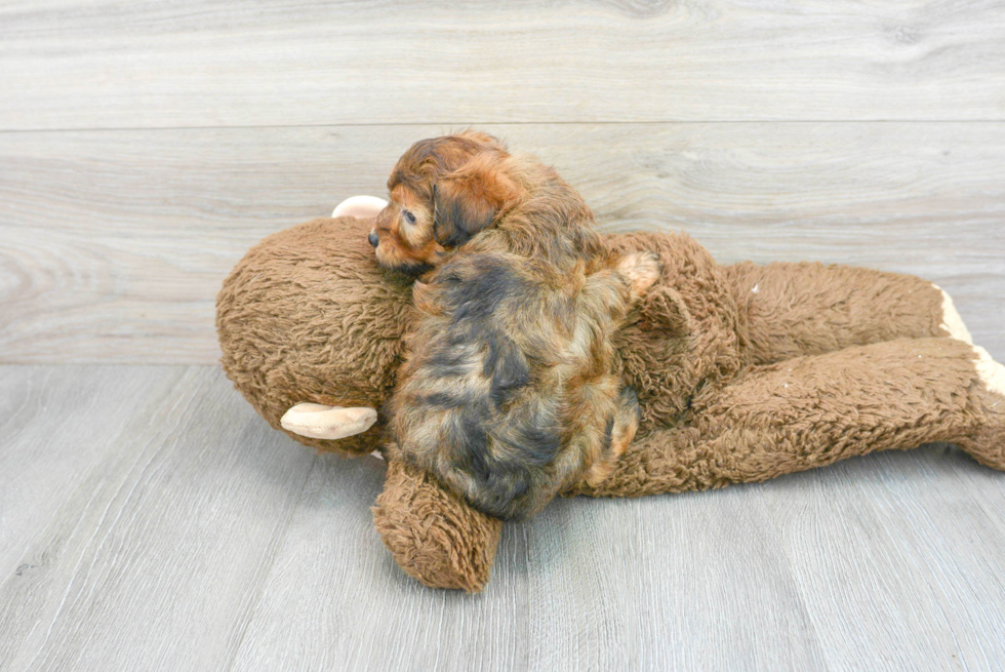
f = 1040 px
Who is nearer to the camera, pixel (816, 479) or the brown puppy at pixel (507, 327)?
the brown puppy at pixel (507, 327)
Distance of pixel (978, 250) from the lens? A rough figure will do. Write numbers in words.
eighty-one centimetres
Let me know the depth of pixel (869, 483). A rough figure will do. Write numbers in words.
seventy-one centimetres
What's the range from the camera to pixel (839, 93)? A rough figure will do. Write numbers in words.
seventy-six centimetres
